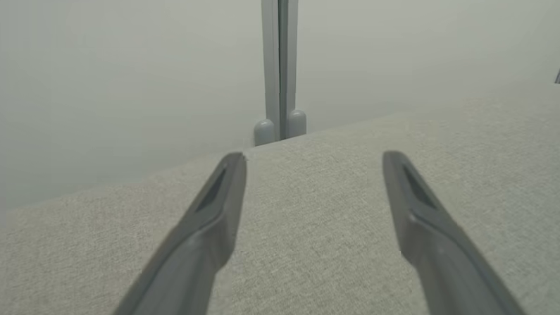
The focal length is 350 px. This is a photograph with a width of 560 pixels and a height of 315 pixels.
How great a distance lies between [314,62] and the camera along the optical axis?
644mm

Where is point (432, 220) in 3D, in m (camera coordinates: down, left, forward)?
(0.014, -0.035, 0.076)

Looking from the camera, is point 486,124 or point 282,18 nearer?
point 486,124

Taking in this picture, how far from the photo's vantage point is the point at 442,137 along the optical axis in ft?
1.111

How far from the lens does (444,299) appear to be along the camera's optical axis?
0.214 feet

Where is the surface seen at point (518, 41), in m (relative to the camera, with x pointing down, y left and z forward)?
(-0.312, -0.642, 0.832)

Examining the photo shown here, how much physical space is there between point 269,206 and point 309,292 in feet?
0.258

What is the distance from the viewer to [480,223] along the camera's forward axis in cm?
22.9

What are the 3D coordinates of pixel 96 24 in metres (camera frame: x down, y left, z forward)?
(-0.178, 0.243, 0.473)

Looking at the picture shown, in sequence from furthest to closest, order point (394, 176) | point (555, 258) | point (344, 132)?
point (344, 132) > point (555, 258) > point (394, 176)

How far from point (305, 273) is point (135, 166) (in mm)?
467

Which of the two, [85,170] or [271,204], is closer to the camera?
[271,204]

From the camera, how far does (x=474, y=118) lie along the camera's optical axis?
0.380 m

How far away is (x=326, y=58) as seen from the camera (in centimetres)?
65.0

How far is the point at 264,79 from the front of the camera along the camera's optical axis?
2.010 feet

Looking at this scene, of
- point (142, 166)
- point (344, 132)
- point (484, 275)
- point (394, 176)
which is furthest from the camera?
point (142, 166)

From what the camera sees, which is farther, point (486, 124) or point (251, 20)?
point (251, 20)

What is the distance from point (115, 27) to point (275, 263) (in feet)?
1.396

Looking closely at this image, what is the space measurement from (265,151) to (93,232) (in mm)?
148

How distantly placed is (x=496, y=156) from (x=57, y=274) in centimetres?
35.2

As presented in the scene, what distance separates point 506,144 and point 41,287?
15.37 inches

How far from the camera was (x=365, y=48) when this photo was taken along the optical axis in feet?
2.192

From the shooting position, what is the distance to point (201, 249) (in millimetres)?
78
